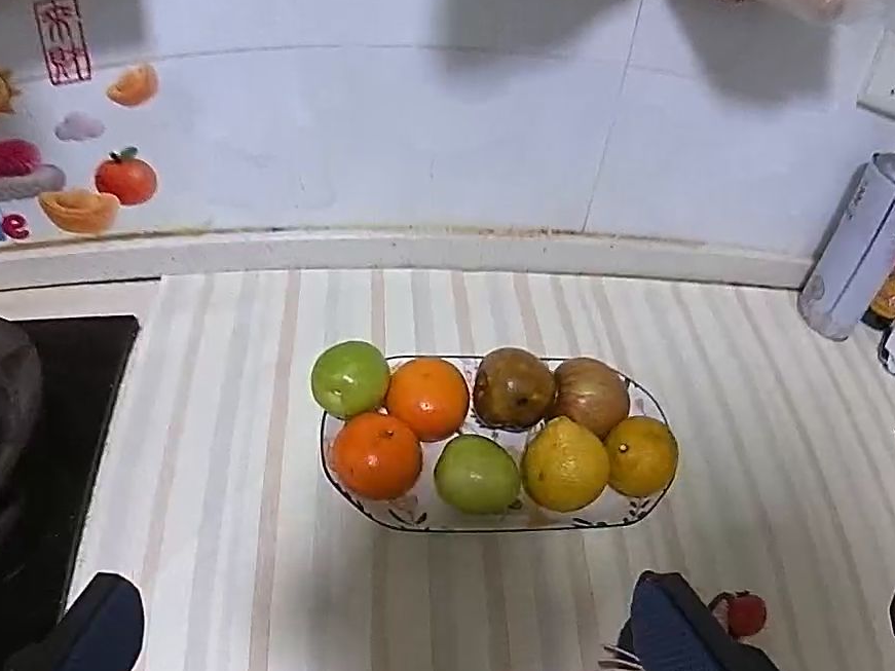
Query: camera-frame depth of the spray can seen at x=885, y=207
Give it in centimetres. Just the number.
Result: 45.7
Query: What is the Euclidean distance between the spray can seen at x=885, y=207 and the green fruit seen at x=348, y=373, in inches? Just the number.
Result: 21.6
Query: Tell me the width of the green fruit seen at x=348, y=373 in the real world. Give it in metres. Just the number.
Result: 0.057
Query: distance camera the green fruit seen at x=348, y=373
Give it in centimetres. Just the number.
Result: 44.4
